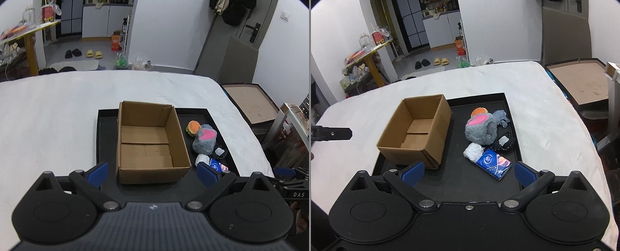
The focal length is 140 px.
Please verify whether the lens is less than 96 cm from the empty open cardboard box @ (417, 133). Reply YES or NO.
Answer: YES.
Which one is more in the foreground, the white-covered table @ (543, 100) or the black tray @ (465, 183)?
Answer: The black tray.
distance from camera to the white wad @ (473, 151)?
Answer: 36.3 cm.
Who's closer to the camera, the blue tissue pack @ (493, 164) or the surface at (523, 204)?
Answer: The surface at (523, 204).
Need to know the nearer one: the surface at (482, 179) or the surface at (493, 109).
Answer: The surface at (482, 179).
At what distance from the camera does the surface at (450, 30) appear?
Answer: 227.6 cm.
